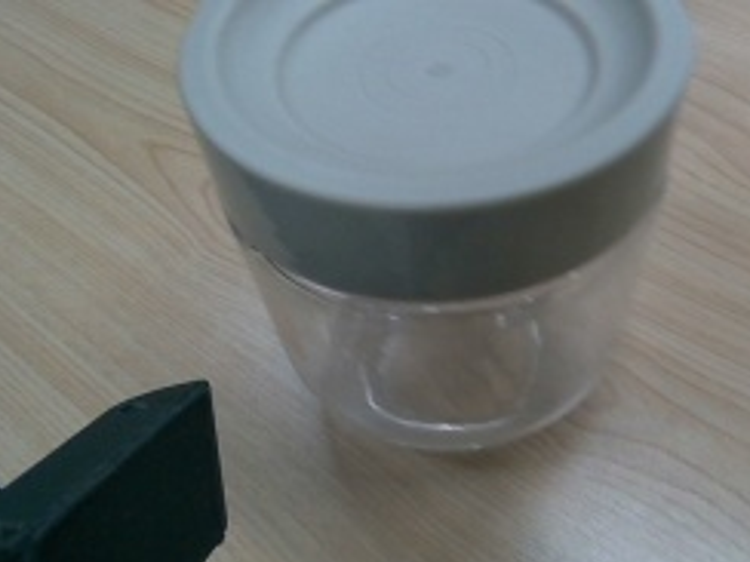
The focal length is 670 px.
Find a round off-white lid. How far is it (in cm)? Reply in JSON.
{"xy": [434, 130], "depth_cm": 10.2}
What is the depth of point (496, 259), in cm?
9.1
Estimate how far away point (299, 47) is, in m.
0.110
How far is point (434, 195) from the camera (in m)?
0.082
